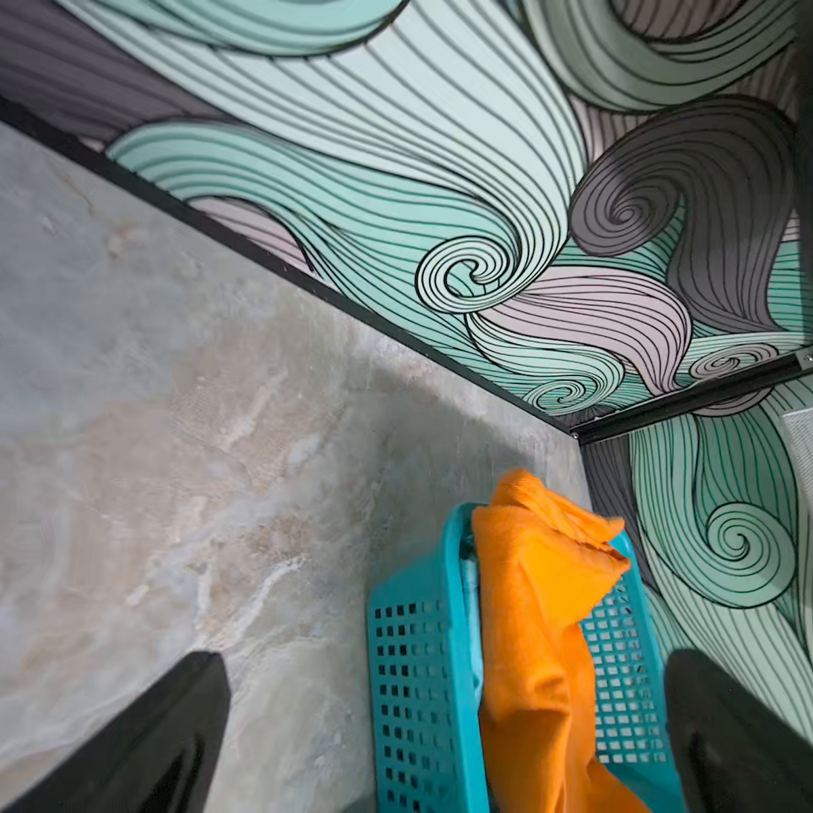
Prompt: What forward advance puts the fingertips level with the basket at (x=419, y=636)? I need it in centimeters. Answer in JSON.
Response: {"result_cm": 12.0}

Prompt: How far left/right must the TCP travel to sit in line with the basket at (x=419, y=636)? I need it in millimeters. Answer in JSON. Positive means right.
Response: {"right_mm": -16}

